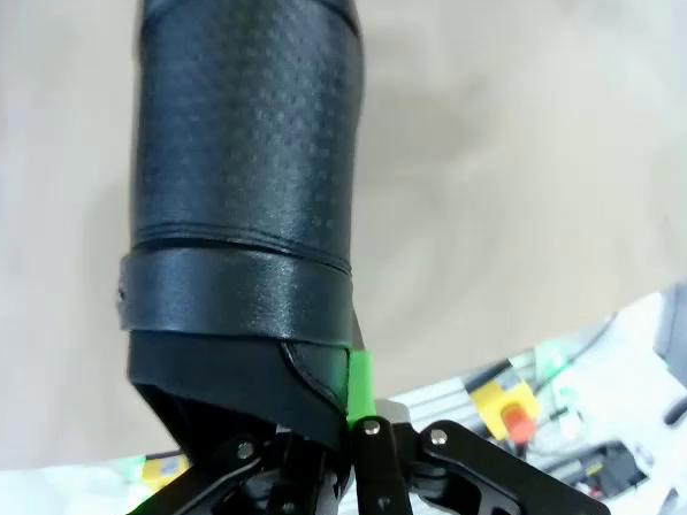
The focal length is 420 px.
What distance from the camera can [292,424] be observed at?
94 millimetres

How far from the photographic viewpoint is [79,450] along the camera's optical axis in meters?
0.35

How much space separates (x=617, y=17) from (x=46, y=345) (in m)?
0.56

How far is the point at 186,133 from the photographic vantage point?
0.297 ft

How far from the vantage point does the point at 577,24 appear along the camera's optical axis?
244 mm

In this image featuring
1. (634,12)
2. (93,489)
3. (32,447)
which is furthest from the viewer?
(93,489)

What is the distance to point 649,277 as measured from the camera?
0.35 metres

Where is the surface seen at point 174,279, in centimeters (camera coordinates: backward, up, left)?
(-8.8, -0.5, 3.8)

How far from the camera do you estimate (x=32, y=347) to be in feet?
0.98

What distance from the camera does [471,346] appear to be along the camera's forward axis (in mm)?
348

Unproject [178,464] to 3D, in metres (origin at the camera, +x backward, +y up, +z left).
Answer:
(-0.498, -0.287, 0.228)

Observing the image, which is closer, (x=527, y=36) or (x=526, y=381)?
(x=527, y=36)

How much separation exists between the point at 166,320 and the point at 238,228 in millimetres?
27

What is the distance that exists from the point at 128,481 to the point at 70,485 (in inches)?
4.24

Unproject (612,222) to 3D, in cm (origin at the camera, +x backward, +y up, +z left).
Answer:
(-31.5, 3.2, -23.8)

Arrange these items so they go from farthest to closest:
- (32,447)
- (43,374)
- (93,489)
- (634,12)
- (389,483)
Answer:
(93,489)
(32,447)
(43,374)
(634,12)
(389,483)

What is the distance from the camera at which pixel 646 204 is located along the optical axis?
31.3cm

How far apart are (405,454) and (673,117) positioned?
38.5 centimetres

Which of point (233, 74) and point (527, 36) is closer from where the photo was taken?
point (233, 74)

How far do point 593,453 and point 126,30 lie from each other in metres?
0.92

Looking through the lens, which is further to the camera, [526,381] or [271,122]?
[526,381]

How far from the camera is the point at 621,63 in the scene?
25.8cm

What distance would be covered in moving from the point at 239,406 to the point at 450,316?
0.874 feet
